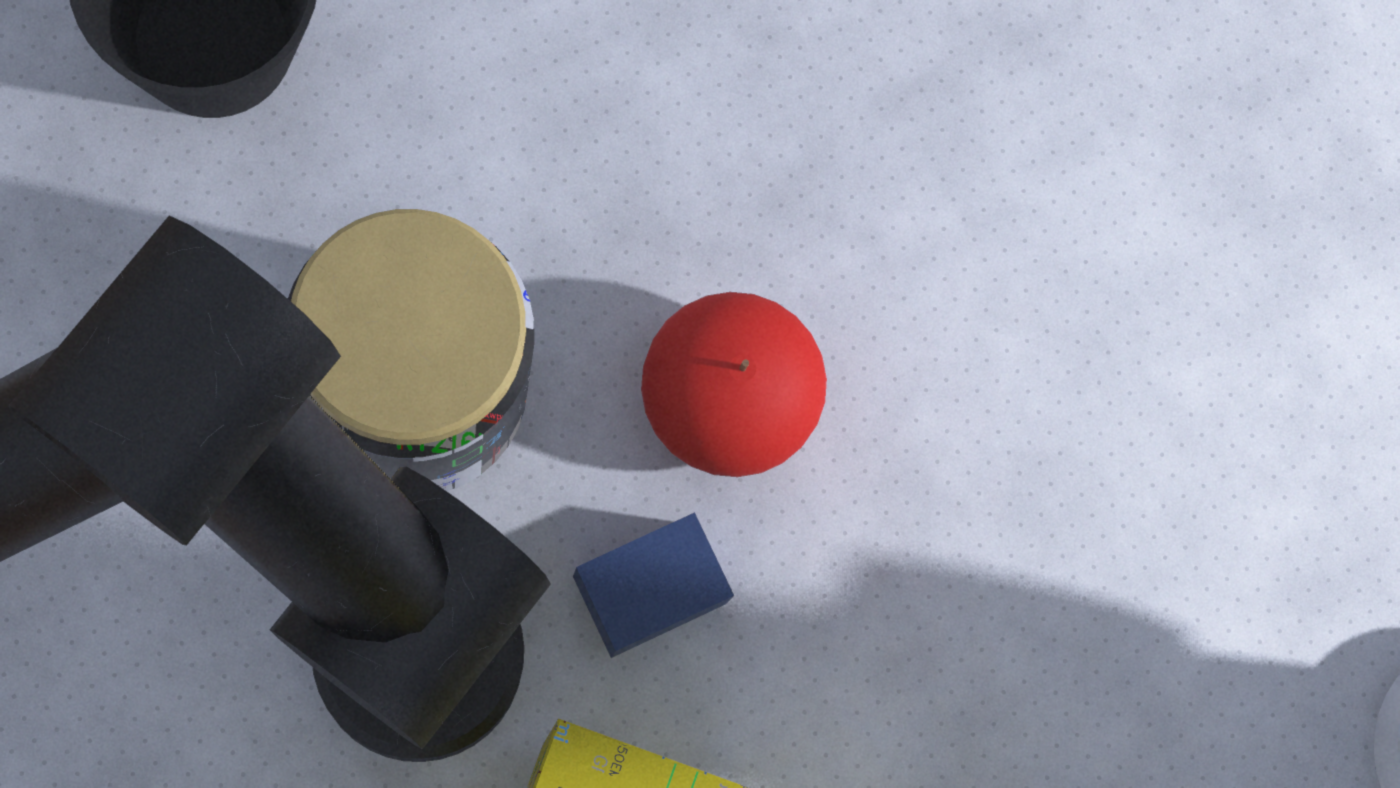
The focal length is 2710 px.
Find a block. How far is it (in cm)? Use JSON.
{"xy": [652, 585], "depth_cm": 99.7}
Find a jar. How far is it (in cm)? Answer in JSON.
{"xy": [421, 342], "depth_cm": 91.7}
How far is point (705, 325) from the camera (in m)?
0.989
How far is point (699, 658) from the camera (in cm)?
102.5
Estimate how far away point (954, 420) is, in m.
1.051
